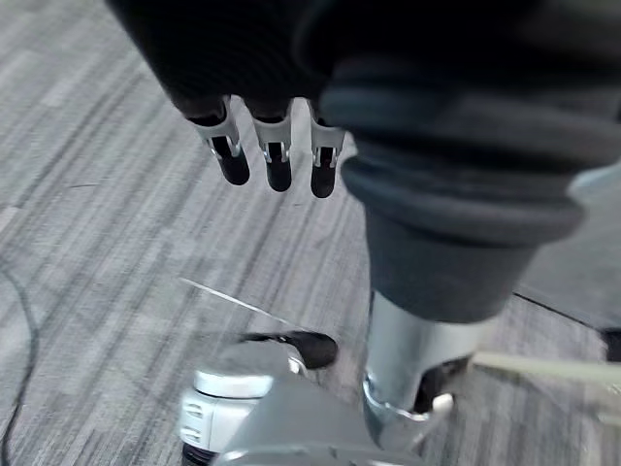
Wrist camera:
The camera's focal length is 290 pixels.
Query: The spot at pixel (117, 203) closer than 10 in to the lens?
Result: no
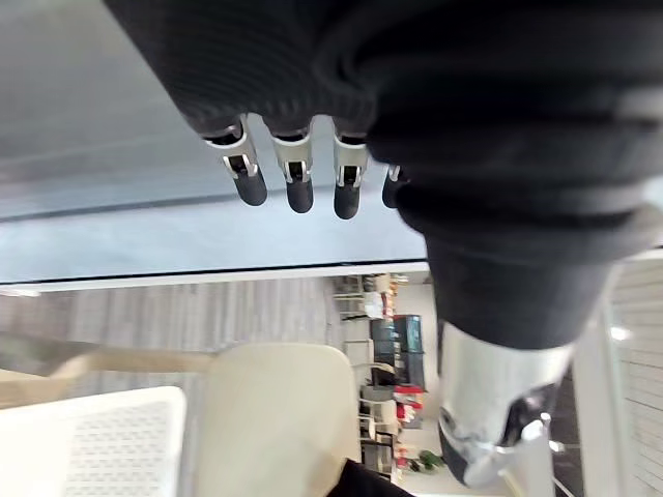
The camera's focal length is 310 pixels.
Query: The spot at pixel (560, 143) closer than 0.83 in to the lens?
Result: no
